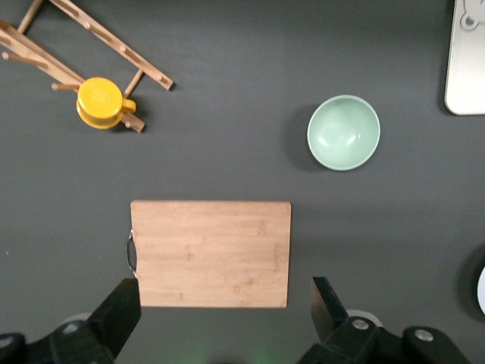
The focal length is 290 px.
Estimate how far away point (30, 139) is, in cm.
58.5
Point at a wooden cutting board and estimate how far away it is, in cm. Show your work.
Position in the image: (208, 253)
Edge pixels: (137, 253), (288, 254)
Apparent span = √((288 − 137)² + (254 − 253)²) = 151 px
Actual span ≈ 32.1 cm
Depth = focal length × actual span ÷ apparent span = 290 × 32.1 ÷ 151 = 61.6 cm
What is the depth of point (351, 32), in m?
0.55
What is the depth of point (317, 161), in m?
0.60
